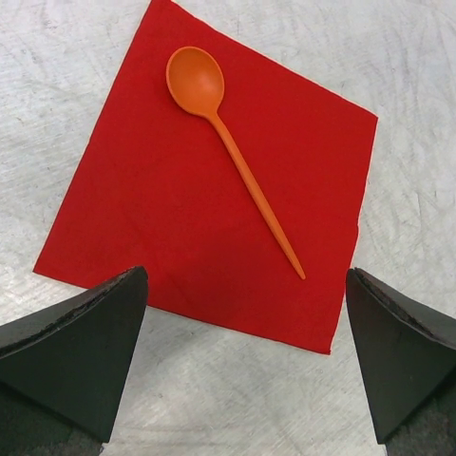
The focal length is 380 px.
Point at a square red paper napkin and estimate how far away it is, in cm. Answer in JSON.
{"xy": [158, 199], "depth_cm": 24.1}
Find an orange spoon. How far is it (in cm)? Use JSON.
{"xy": [196, 80], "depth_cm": 25.4}
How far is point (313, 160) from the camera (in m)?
0.289
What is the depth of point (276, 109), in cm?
28.5
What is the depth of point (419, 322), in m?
0.090
